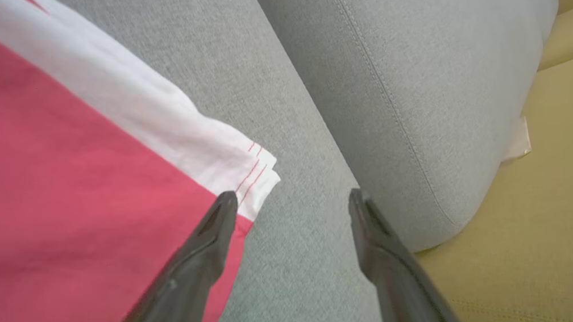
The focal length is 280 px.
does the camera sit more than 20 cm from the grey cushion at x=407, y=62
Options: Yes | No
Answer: Yes
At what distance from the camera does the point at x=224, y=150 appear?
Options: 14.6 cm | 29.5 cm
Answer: 14.6 cm
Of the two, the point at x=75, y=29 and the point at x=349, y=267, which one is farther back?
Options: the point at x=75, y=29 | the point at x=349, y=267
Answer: the point at x=349, y=267
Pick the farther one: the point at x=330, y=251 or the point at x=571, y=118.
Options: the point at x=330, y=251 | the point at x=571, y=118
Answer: the point at x=571, y=118
